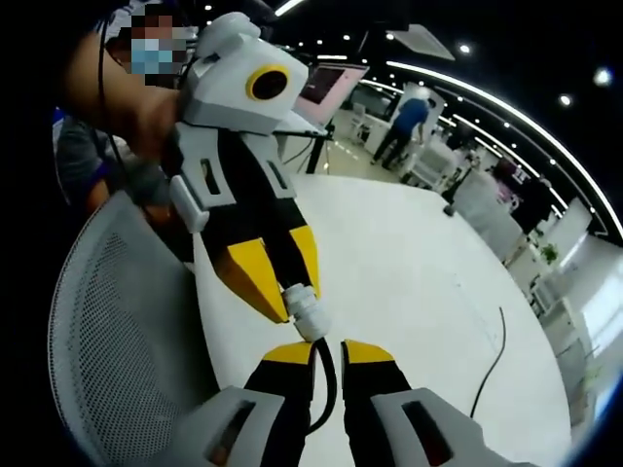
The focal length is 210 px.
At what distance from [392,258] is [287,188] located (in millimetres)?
389

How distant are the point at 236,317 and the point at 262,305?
19.3 cm

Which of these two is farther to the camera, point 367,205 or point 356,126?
point 356,126

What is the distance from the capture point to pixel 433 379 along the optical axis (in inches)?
10.17

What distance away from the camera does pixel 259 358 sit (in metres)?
0.225

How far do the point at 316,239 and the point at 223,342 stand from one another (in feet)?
0.887

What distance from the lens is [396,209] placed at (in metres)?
0.666

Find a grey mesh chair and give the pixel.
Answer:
(118,322)

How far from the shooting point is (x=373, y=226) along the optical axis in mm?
535

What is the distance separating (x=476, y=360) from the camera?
30.3 centimetres

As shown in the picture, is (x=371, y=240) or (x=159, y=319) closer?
(x=159, y=319)

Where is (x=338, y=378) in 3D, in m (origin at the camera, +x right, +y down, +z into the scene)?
(0.023, 0.187, 0.233)

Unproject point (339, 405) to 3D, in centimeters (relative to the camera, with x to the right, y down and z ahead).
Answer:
(2.4, 21.4, 20.5)

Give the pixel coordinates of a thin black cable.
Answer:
(331, 382)

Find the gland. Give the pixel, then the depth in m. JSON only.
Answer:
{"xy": [304, 307], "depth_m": 0.102}

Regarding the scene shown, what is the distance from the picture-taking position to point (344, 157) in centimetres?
312.4

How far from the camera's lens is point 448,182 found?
221.0 centimetres

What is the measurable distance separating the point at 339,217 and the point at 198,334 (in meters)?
0.404

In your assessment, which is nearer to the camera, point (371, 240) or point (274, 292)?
point (274, 292)

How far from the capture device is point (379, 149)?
3372 mm
